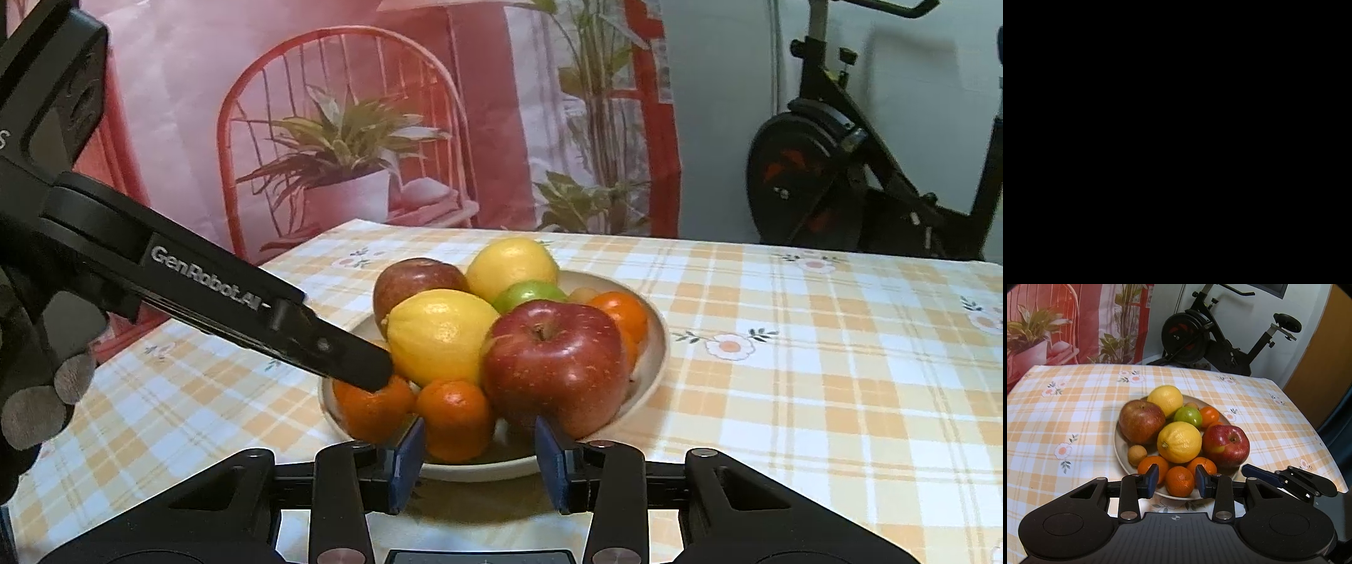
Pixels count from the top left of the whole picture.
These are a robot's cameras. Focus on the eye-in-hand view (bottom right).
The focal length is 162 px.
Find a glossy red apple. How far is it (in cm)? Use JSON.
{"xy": [1225, 448], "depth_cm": 19.0}
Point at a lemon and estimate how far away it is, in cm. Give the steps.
Position in the image: (1165, 400)
Opposite edges: (1155, 388), (1178, 409)
Apparent size = sqrt((1178 - 1155)**2 + (409 - 388)**2) = 31 px
True size ~ 5.0 cm
Distance from the camera = focal length * true size / apparent size = 162 * 5.0 / 31 = 26.1 cm
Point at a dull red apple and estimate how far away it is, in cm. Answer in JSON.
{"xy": [1141, 422], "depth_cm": 19.7}
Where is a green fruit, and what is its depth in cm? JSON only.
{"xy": [1188, 417], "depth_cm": 23.7}
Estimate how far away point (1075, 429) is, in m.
0.232
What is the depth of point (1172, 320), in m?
1.148
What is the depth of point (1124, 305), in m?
0.574
